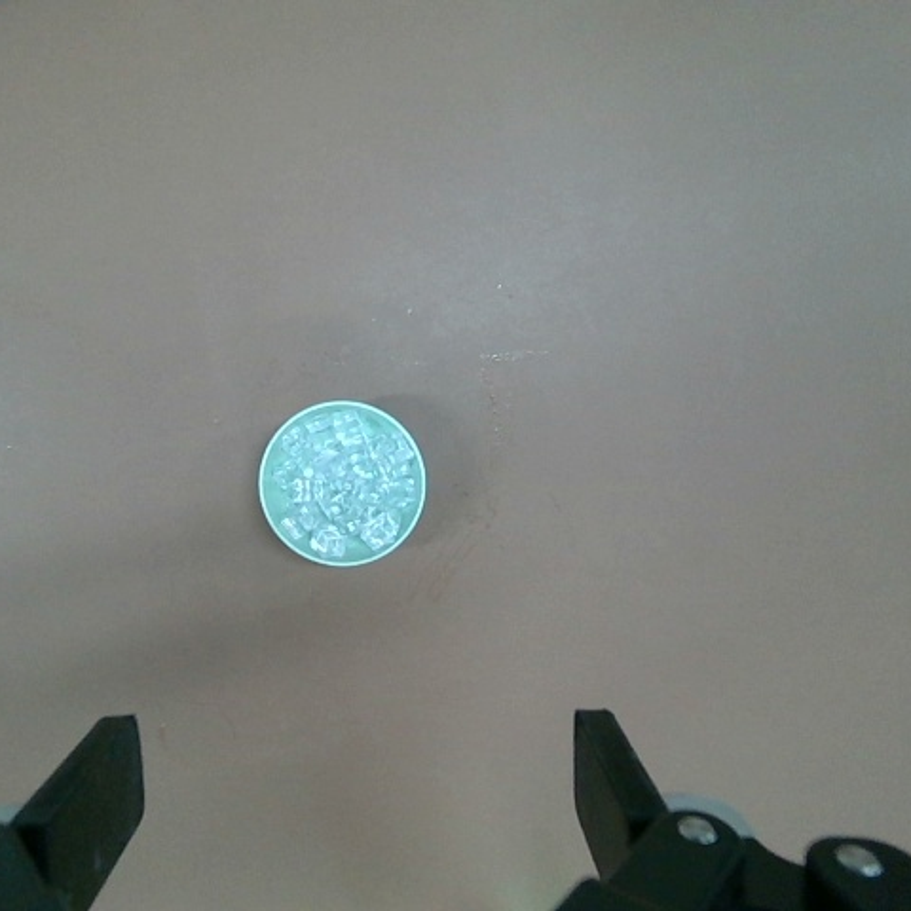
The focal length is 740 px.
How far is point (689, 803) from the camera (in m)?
0.678
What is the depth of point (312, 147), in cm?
61.2
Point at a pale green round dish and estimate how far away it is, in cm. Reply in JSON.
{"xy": [340, 469], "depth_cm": 60.8}
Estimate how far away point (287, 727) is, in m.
0.668
